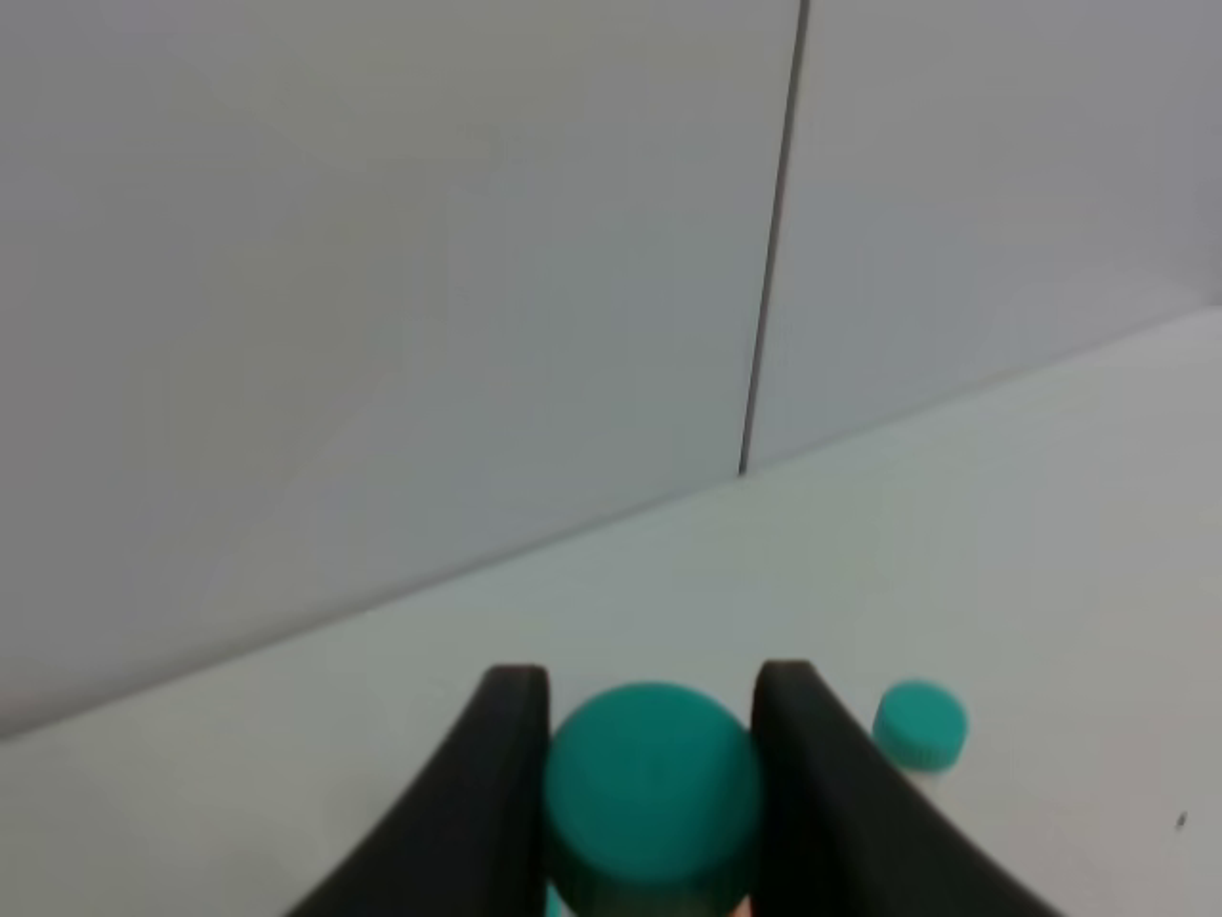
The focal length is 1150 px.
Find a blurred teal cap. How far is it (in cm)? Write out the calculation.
Location: (650, 791)
Endpoints: (545, 799), (760, 799)
Apparent span = 760 − 545 = 215 px
Real span ≈ 2.0 cm
Depth = focal length × real span ÷ apparent span = 1150 × 2.0 ÷ 215 = 10.7 cm
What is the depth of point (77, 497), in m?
0.38
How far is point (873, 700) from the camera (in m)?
0.45
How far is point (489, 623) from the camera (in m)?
0.47
